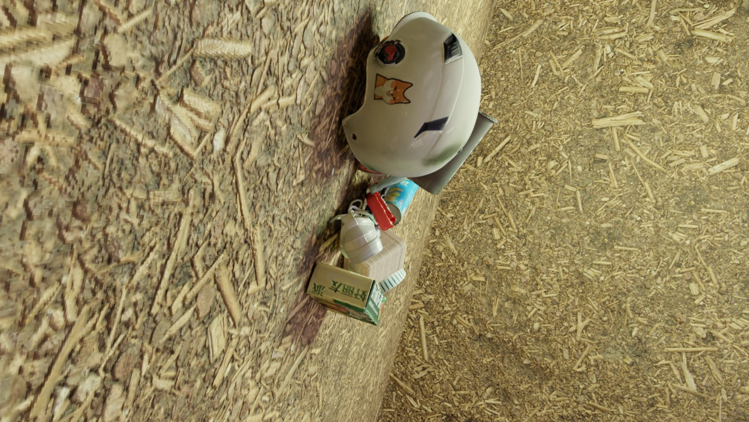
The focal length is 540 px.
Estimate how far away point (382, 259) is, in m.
1.118
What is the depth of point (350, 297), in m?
1.005
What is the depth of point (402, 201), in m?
1.362
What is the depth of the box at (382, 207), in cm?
109.7
